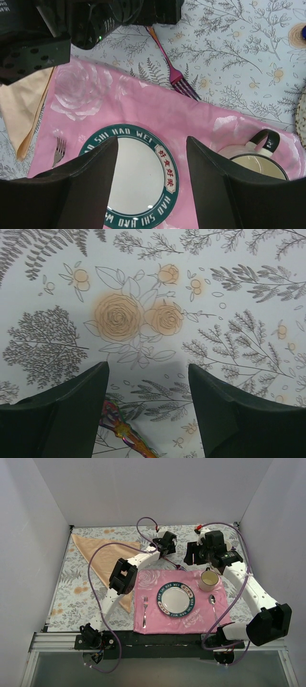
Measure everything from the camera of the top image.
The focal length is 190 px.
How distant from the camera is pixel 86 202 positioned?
8.2 cm

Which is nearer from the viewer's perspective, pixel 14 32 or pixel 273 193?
pixel 273 193

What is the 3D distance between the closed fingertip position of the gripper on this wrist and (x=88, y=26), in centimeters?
12.0

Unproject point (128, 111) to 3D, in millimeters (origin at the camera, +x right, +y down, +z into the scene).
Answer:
(-46, -10, 345)

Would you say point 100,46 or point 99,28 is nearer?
point 99,28

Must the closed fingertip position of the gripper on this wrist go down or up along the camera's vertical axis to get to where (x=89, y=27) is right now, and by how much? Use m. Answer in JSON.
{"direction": "up", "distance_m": 0.102}

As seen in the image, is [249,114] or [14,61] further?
[249,114]

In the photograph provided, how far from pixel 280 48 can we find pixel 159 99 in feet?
0.69

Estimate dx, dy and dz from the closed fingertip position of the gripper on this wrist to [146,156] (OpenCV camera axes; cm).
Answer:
(-1.2, 5.5, 19.4)

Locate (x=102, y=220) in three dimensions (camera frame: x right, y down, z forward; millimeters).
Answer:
(-29, 60, 106)

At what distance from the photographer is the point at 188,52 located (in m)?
0.33

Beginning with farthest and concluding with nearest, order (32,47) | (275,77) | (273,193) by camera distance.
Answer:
(275,77), (32,47), (273,193)

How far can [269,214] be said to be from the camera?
4.9cm

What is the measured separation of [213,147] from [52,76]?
33.7 centimetres

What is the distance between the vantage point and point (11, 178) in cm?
43.2

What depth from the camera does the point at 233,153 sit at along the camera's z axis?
10.02 inches

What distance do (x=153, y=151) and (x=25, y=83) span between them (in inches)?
12.88

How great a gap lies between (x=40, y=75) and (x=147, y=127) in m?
0.27

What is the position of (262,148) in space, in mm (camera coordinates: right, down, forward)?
(140, 41, 238)

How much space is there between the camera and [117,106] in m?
0.35

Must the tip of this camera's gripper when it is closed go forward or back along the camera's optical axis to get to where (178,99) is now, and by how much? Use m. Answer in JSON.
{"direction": "forward", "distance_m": 0.166}

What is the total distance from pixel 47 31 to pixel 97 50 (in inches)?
9.17

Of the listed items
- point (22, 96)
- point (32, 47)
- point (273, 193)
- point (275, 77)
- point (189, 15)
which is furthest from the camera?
point (22, 96)

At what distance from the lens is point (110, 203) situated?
362 mm

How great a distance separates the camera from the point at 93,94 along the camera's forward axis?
0.36m

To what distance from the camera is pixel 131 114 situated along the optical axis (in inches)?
13.53

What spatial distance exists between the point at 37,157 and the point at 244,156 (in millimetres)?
396
